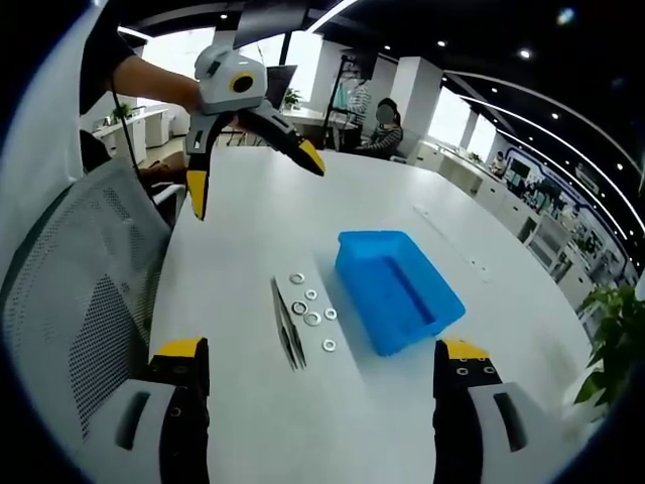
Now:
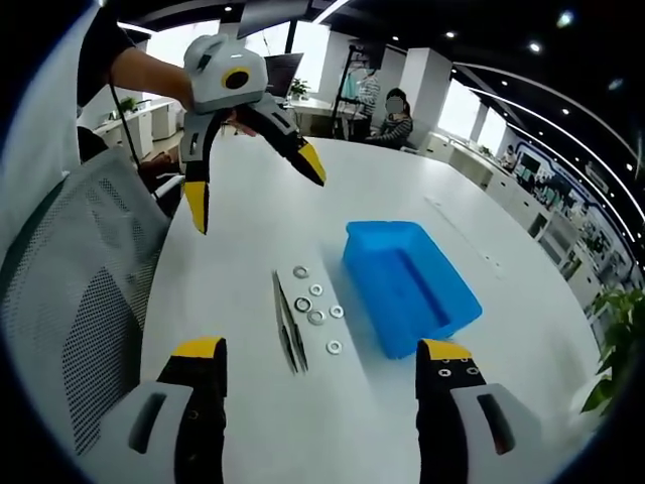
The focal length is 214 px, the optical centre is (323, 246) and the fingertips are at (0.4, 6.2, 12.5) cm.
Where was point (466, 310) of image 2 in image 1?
[450, 310]
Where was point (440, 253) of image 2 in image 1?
[427, 260]
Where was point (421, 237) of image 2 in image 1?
[409, 245]
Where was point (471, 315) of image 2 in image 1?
[455, 314]
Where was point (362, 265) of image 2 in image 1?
[353, 272]
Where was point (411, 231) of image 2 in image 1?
[399, 240]
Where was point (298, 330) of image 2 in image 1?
[296, 330]
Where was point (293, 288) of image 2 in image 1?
[290, 293]
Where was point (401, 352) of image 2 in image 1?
[390, 349]
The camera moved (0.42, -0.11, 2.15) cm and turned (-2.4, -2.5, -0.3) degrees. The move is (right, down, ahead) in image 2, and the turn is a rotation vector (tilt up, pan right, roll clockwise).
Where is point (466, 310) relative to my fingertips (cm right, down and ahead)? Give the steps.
Match in image 1: (450, 310)
Lens distortion: too large to triangulate
Depth by eye ≈ 20.5 cm
Right of the camera ≈ 17.0 cm
Down from the camera ≈ 7.6 cm
From the fingertips = (right, down, depth) - fingertips = (17.0, 7.6, 20.5) - (0.4, 6.2, 12.5) = (16.6, 1.4, 8.0) cm
If I closed now, would that point be between the fingertips? no
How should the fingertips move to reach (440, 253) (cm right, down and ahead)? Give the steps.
Match in image 1: (427, 260)
Lens distortion: too large to triangulate
Depth by eye ≈ 25.2 cm
Right of the camera ≈ 15.5 cm
Down from the camera ≈ 1.0 cm
From the fingertips = (right, down, depth) - fingertips = (15.5, 1.0, 25.2) - (0.4, 6.2, 12.5) = (15.1, -5.2, 12.7) cm
If I closed now, would that point be between the fingertips? no
